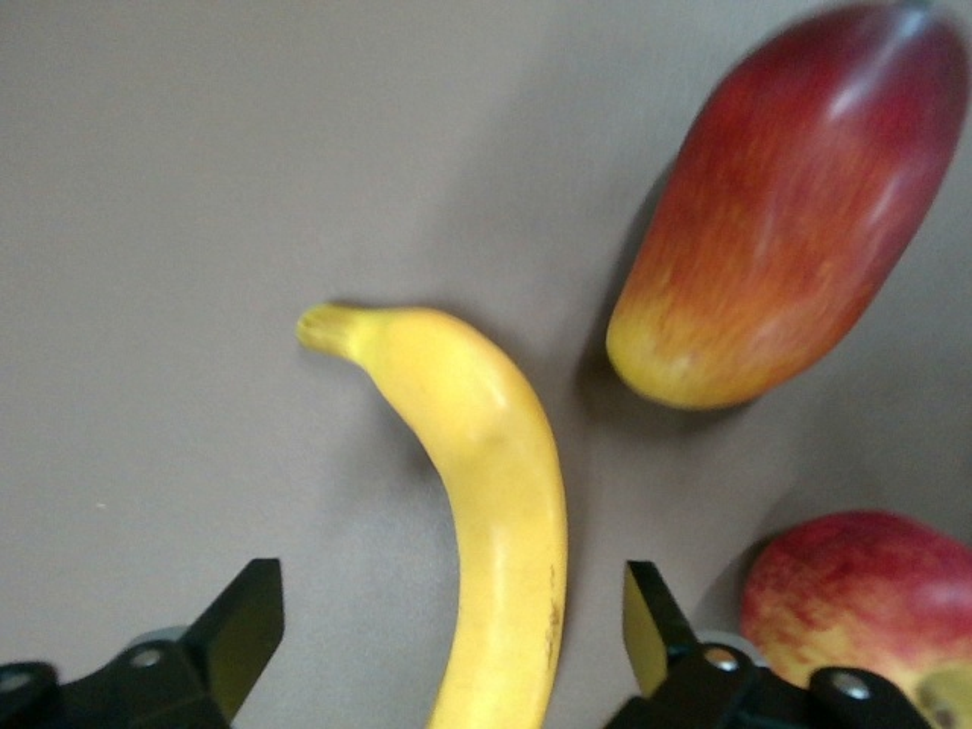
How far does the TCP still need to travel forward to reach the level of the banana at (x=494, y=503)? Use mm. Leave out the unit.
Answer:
15
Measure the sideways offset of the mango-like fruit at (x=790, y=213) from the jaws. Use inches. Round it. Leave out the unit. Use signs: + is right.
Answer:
3
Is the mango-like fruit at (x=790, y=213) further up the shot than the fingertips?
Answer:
yes
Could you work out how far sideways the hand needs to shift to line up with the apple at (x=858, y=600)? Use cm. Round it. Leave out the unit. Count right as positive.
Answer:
10
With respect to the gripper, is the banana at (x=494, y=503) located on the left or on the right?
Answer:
right
